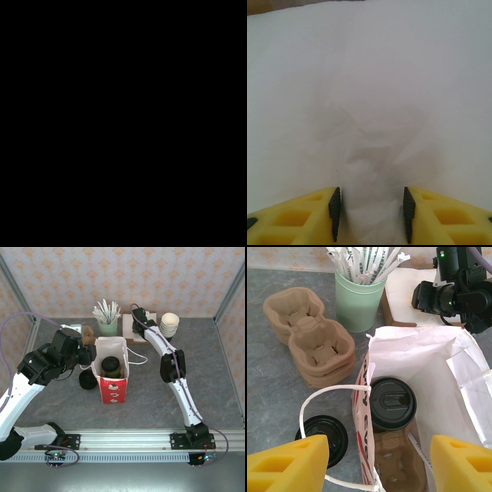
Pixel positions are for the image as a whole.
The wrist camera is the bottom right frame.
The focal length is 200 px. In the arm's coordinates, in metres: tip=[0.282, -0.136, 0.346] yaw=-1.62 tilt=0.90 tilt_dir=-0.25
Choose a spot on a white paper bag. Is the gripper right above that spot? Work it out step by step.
White paper bag: pixel (440, 374)
Going straight down, the gripper lands at: (341, 456)
Error right in the picture ≈ 0.126 m
Error up in the picture ≈ 0.106 m
Picture right, in the arm's axes = (cos(yaw), sin(yaw)) = (cos(-1.62), sin(-1.62)) = (-0.049, -0.999)
Picture up, in the arm's axes = (-sin(yaw), cos(yaw)) = (0.999, -0.049)
Move = error right × picture right + error up × picture up = 0.126 × (-0.049, -0.999) + 0.106 × (0.999, -0.049) = (0.100, -0.131) m
New position = tip + move = (0.282, -0.136) + (0.100, -0.131) = (0.382, -0.267) m
Distance to move = √(0.100² + (-0.131)²) = 0.165 m
Lined up (within 0.02 m)? 0.165 ≥ 0.02, so no
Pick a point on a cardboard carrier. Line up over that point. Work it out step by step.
Cardboard carrier: pixel (392, 472)
Going straight down, the gripper lands at: (341, 456)
Error right in the picture ≈ 0.101 m
Error up in the picture ≈ -0.027 m
Picture right, in the arm's axes = (cos(yaw), sin(yaw)) = (cos(-1.62), sin(-1.62)) = (-0.049, -0.999)
Picture up, in the arm's axes = (-sin(yaw), cos(yaw)) = (0.999, -0.049)
Move = error right × picture right + error up × picture up = 0.101 × (-0.049, -0.999) + (-0.027) × (0.999, -0.049) = (-0.032, -0.100) m
New position = tip + move = (0.282, -0.136) + (-0.032, -0.100) = (0.250, -0.236) m
Distance to move = √((-0.032)² + (-0.100)²) = 0.105 m
Lined up already (within 0.02 m)? 0.105 ≥ 0.02, so no
